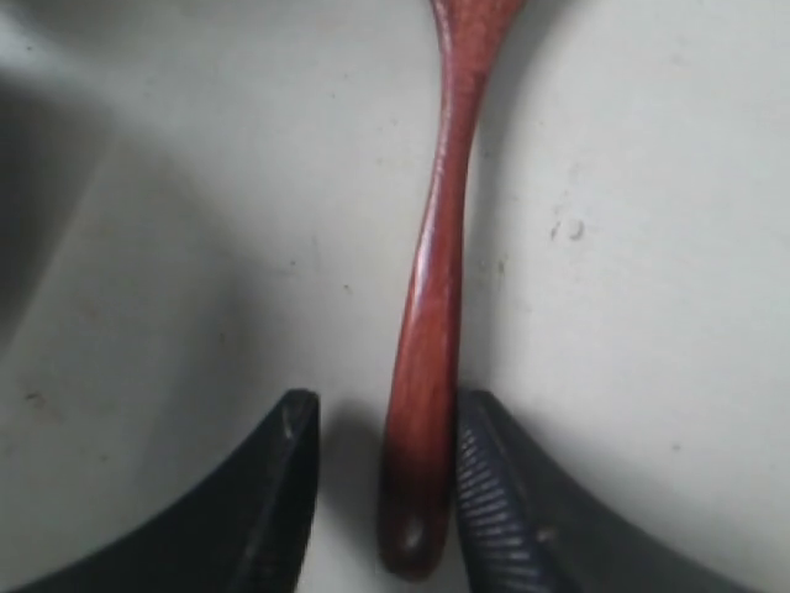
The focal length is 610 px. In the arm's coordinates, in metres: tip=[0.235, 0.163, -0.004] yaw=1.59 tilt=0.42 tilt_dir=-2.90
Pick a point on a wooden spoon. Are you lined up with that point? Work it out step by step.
Wooden spoon: pixel (473, 25)
Where the gripper would land: (390, 433)
Gap right in the image ≈ 0.016 m
Gap up in the image ≈ 0.085 m
Image right, in the arm's axes = (cos(yaw), sin(yaw)) = (cos(1.59), sin(1.59)) = (-0.019, 1.000)
Image up, in the arm's axes = (-sin(yaw), cos(yaw)) = (-1.000, -0.019)
Move = gap right * image right + gap up * image up = 0.016 * (-0.019, 1.000) + 0.085 * (-1.000, -0.019) = (-0.085, 0.014) m
Goal = tip + move = (0.235, 0.163) + (-0.085, 0.014) = (0.150, 0.177) m
Distance to move = sqrt((-0.085)^2 + 0.014^2) = 0.086 m
Lined up (within 0.02 m)? 0.086 >= 0.02, so no
